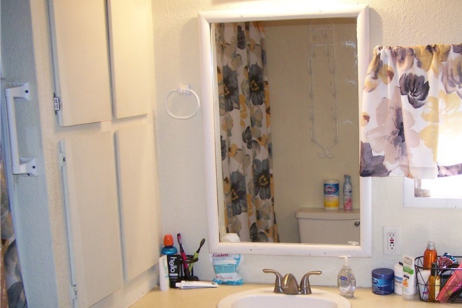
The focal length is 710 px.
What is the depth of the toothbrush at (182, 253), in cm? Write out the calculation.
Edge pixels: (178, 233), (188, 279)
Actual size across the line of sight ≈ 19.6 cm
Size in pixels = √((188 − 178)² + (279 − 233)²) = 47 px
Depth = focal length × actual size ÷ size in pixels = 710 × 19.6 ÷ 47 = 296.1 cm
